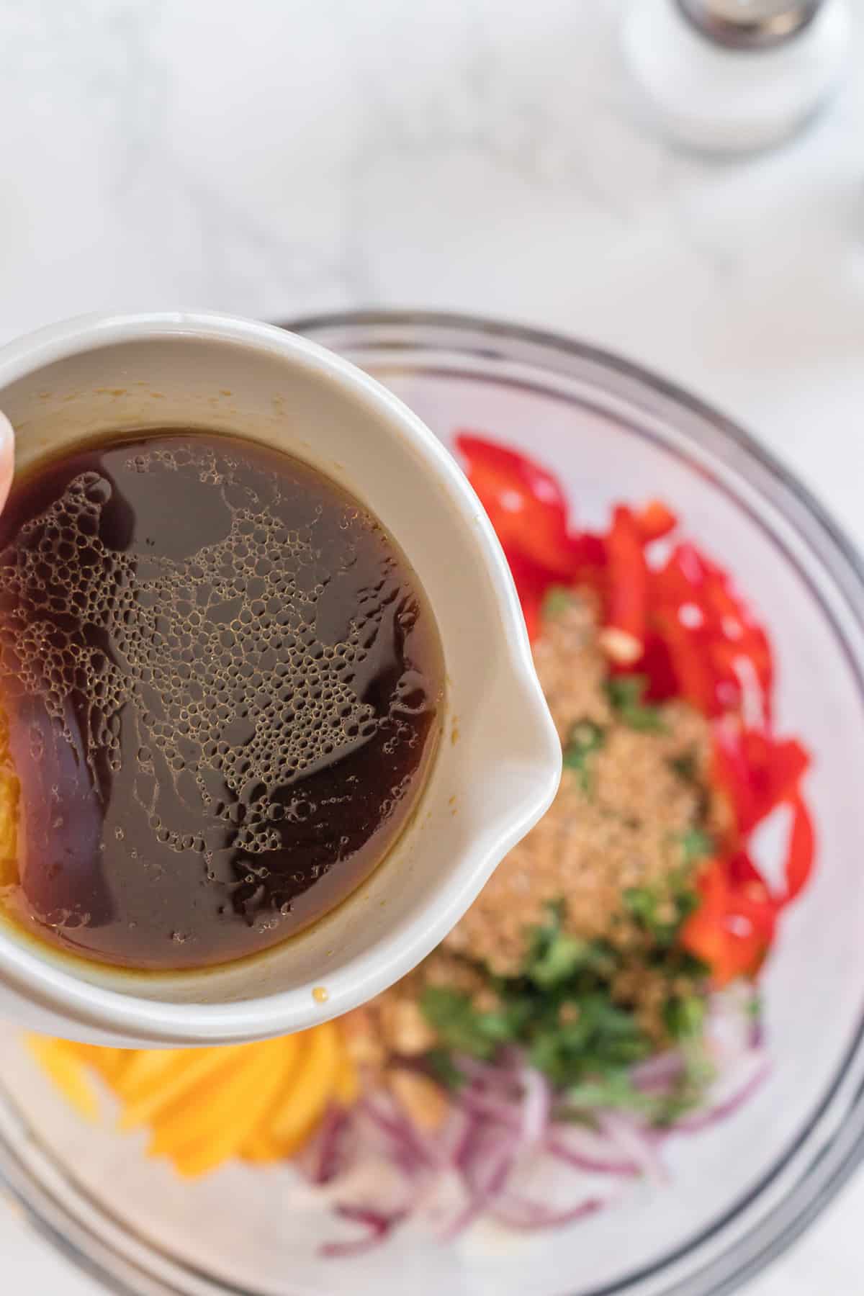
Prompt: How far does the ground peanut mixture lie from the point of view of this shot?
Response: Depth: 502 mm.

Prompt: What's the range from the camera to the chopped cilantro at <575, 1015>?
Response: Around 506 mm.

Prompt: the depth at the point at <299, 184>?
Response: 518 mm or so.

